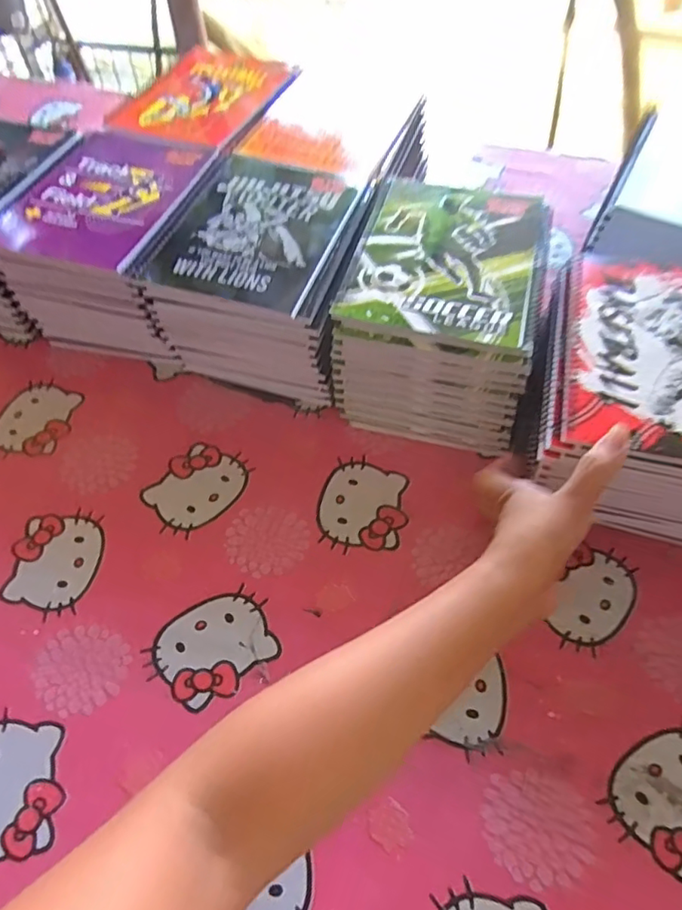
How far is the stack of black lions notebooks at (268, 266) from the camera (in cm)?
56.4
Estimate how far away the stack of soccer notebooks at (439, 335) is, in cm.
53.1
